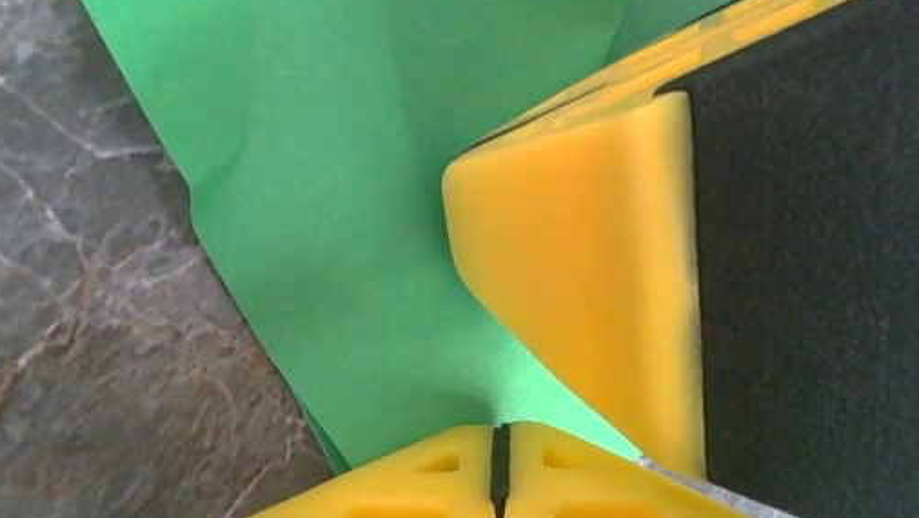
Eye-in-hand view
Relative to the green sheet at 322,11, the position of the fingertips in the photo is lower.
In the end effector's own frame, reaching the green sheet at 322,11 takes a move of 2.0cm to the left, 5.6cm up and 1.2cm forward.
